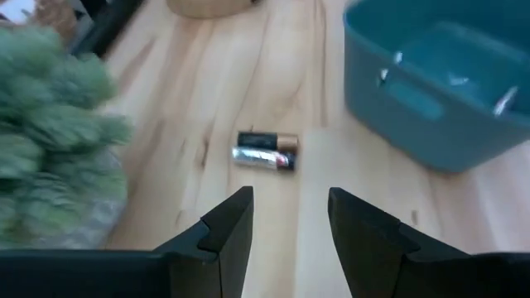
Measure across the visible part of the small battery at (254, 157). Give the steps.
True span ≈ 4.9 cm
Edge pixels: (232, 154), (295, 163)
Apparent span = √((295 − 232)² + (163 − 154)²) = 64 px
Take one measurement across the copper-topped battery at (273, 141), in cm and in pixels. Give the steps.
True span ≈ 4.8 cm
Edge pixels: (237, 137), (298, 144)
Apparent span = √((298 − 237)² + (144 − 137)²) = 61 px
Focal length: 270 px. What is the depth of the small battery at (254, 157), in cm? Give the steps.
Distance from the camera = focal length × true span ÷ apparent span = 270 × 4.9 ÷ 64 = 20.7 cm
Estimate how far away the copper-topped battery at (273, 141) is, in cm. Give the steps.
Distance from the camera = focal length × true span ÷ apparent span = 270 × 4.8 ÷ 61 = 21.2 cm
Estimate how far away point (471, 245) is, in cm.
17.4
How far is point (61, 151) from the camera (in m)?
0.12
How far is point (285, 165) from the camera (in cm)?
20.2
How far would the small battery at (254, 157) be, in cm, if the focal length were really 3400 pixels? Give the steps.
Distance from the camera = focal length × true span ÷ apparent span = 3400 × 4.9 ÷ 64 = 260.3 cm
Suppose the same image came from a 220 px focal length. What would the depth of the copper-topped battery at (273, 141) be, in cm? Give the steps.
Distance from the camera = focal length × true span ÷ apparent span = 220 × 4.8 ÷ 61 = 17.3 cm
